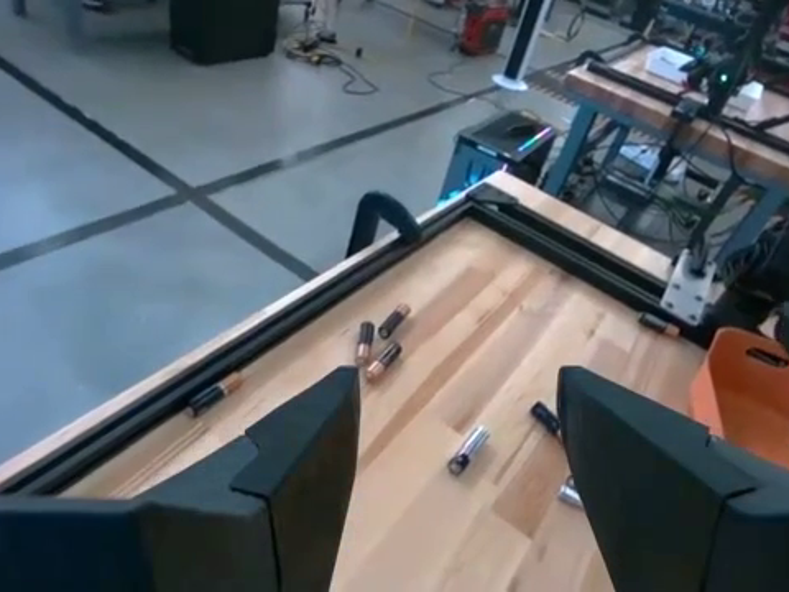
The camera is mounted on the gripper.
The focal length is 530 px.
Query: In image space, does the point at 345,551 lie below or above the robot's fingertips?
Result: below
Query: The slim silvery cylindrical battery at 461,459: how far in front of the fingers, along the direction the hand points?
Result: 26.9 cm
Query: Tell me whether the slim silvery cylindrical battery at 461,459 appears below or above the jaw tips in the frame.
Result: below
